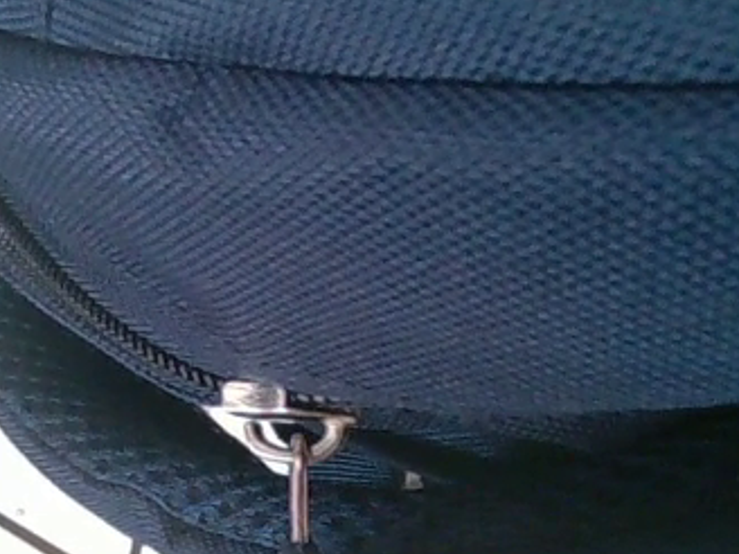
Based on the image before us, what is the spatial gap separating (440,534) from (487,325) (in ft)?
0.14

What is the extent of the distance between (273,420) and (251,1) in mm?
46

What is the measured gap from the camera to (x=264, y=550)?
109 mm

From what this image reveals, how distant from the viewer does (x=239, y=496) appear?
0.364 feet

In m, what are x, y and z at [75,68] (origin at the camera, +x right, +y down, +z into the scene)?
(-0.026, -0.018, 0.078)

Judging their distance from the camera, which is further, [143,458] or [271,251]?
[143,458]

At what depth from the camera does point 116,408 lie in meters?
0.12

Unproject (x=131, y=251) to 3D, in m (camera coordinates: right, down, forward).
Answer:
(-0.023, -0.002, 0.085)

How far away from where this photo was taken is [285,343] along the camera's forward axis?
85mm

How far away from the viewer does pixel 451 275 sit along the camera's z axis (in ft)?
0.24

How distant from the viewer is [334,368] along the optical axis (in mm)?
86

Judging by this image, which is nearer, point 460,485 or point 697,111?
point 697,111

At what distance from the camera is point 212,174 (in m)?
0.07

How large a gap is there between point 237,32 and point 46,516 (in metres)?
0.19

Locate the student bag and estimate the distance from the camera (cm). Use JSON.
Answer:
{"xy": [467, 88], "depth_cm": 6.7}

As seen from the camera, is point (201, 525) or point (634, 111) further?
point (201, 525)

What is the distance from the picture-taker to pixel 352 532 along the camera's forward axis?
0.11m
